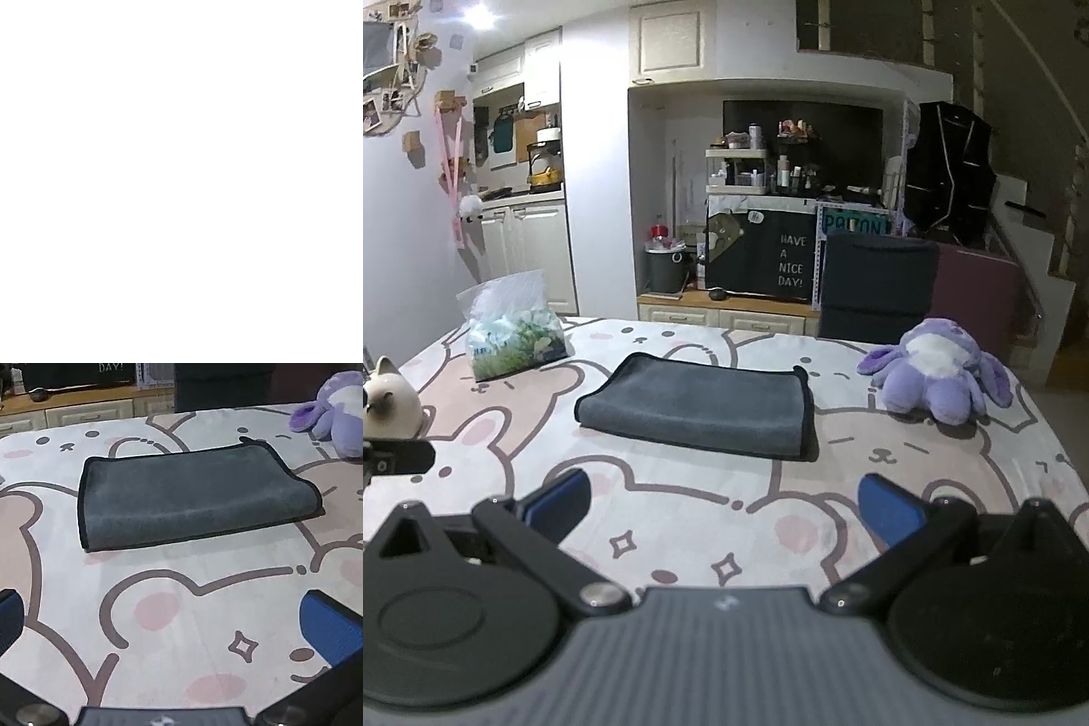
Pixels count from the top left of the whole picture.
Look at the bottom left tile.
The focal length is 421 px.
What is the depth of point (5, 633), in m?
0.12
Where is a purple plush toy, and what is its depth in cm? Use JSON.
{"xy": [359, 418], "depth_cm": 60.7}
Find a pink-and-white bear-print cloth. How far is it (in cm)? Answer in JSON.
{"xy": [219, 614], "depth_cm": 39.1}
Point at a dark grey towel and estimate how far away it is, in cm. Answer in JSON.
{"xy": [191, 493], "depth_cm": 54.0}
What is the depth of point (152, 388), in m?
2.25
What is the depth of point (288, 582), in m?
0.42
